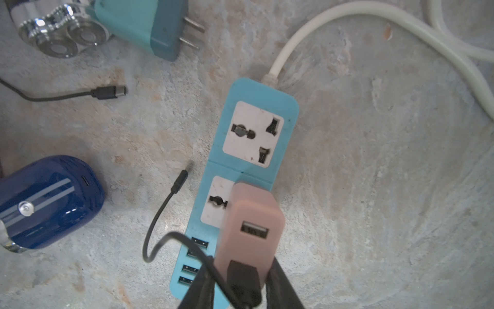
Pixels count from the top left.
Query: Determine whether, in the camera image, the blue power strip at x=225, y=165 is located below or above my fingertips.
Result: above
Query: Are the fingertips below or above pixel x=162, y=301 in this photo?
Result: above
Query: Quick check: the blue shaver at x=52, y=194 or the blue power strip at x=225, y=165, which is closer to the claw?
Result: blue power strip
